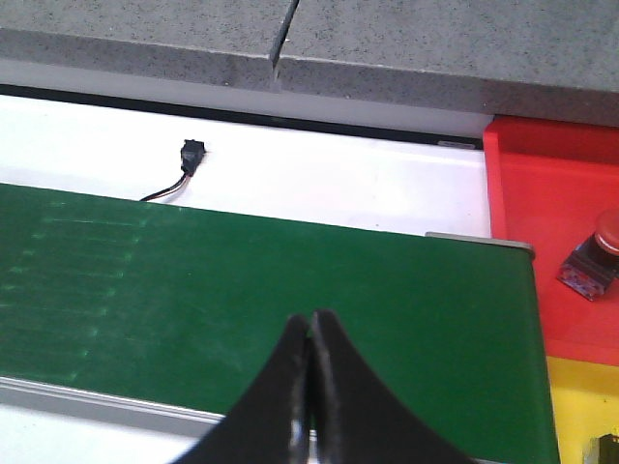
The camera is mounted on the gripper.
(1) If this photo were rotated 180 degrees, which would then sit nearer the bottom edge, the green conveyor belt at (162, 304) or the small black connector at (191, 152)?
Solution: the small black connector
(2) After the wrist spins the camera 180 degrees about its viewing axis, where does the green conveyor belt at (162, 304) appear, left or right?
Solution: right
